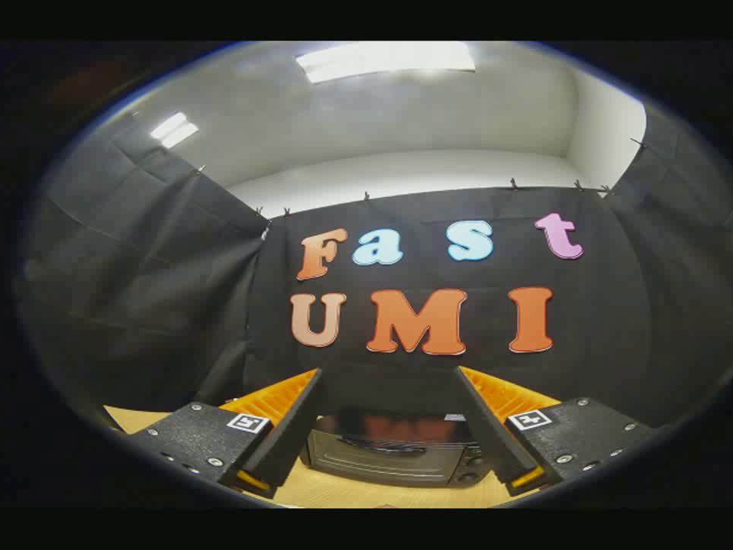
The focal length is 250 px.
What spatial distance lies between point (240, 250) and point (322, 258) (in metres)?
0.500

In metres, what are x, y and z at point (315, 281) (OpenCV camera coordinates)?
(-0.245, 0.034, 1.186)

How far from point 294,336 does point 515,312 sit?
0.984m

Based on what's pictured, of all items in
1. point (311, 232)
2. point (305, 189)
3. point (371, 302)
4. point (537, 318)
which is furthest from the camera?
point (305, 189)

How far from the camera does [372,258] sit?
1.117m

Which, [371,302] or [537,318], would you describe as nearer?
[537,318]

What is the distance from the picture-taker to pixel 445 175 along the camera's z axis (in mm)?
1824

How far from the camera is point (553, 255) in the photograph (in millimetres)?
818

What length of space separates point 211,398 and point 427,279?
122.0 cm

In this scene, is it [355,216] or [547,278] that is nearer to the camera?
[547,278]

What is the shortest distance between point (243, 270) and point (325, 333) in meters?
0.641

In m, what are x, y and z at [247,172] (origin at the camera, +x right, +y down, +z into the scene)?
(-1.346, -1.312, 2.338)

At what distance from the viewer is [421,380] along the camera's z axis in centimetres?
85.4

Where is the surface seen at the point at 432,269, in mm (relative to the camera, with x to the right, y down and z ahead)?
(268, -28, 994)

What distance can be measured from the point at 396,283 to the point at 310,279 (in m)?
0.436

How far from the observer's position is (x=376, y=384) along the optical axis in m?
0.910

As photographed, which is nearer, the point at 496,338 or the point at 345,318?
the point at 496,338

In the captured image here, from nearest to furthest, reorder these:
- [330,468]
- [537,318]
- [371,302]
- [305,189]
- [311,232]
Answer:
[330,468], [537,318], [371,302], [311,232], [305,189]

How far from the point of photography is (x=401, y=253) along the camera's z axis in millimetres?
1074

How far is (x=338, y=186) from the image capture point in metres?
2.068

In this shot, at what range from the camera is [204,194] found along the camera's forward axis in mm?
1002

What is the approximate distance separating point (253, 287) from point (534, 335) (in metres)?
1.373

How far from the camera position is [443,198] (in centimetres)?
110.0
